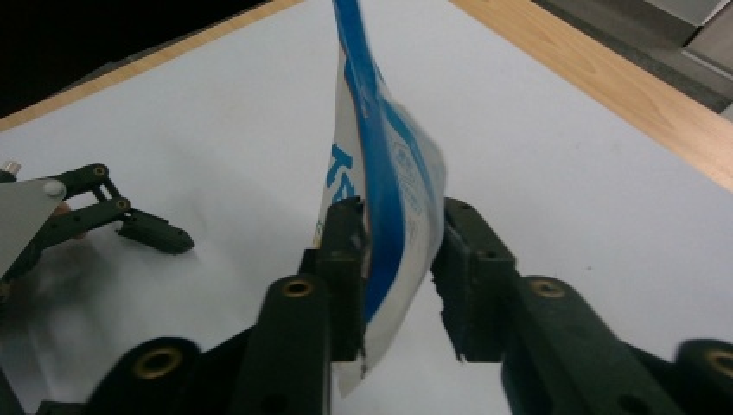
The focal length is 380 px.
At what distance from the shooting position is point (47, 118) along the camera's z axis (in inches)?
12.14

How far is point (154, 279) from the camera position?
0.797 feet

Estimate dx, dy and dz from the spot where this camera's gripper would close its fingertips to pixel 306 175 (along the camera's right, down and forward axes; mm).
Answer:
(-53, -30, 169)

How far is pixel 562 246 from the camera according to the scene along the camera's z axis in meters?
0.25

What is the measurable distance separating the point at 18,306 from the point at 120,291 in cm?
6.1

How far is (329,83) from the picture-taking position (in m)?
0.33

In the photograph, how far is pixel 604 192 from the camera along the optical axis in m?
0.28

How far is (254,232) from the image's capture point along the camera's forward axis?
0.26 m

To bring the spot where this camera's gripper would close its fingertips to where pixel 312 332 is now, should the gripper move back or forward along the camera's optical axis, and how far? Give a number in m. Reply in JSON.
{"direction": "back", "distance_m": 0.053}

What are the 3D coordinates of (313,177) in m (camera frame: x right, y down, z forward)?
(-0.039, -0.022, 0.281)

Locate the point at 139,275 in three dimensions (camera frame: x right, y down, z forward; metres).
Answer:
(-0.148, 0.045, 0.244)

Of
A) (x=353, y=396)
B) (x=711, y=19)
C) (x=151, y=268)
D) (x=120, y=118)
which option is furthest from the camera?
(x=711, y=19)

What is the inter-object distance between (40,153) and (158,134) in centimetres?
8.9

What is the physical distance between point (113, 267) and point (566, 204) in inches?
12.39

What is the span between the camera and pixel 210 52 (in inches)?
13.74

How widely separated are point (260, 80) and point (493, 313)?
1.021 feet

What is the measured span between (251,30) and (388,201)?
1.096 feet

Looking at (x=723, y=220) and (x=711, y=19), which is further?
(x=711, y=19)

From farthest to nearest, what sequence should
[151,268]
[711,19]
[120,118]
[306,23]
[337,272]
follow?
[711,19], [306,23], [120,118], [151,268], [337,272]

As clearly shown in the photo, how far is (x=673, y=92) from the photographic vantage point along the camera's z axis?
0.35 meters

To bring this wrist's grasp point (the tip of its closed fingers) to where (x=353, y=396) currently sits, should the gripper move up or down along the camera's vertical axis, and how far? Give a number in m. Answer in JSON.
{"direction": "down", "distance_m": 0.100}

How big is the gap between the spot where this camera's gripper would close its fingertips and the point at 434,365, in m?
0.14

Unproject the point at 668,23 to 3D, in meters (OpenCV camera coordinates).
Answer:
(1.062, -0.646, 1.312)

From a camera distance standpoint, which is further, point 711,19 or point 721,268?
point 711,19

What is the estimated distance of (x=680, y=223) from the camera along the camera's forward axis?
26.3 cm

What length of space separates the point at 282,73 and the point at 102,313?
0.23 meters

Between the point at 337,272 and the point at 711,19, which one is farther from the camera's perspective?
the point at 711,19
